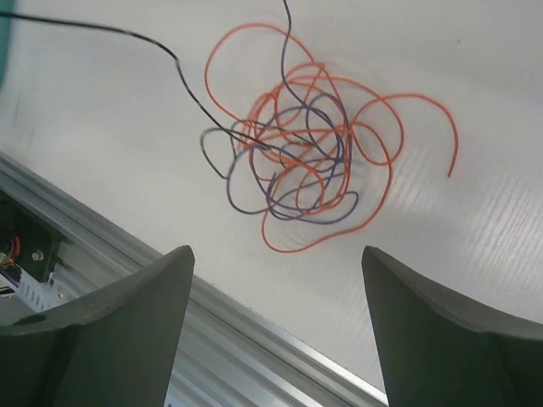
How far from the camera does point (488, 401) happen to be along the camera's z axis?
0.200 feet

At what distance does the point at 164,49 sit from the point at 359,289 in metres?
0.293

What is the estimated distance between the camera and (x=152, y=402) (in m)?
0.104

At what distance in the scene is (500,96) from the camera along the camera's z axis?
247 millimetres

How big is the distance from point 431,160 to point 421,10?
4.40 inches

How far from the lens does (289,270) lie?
12.31 inches

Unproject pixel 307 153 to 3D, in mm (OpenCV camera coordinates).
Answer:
(30, -42, 302)

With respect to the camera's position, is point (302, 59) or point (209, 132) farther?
point (209, 132)

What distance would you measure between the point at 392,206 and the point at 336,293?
3.33 inches

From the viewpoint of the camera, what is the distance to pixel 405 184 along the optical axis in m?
0.268

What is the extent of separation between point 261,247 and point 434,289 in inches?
9.23

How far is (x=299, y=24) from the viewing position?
0.305 meters

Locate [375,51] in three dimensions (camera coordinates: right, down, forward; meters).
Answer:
(0.081, -0.119, 0.281)

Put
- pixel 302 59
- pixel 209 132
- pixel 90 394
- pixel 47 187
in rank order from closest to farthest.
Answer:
pixel 90 394 < pixel 302 59 < pixel 209 132 < pixel 47 187

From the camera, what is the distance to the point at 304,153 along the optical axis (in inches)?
11.93

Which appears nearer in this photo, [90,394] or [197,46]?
[90,394]

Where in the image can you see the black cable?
[92,27]

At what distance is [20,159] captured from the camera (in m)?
0.475
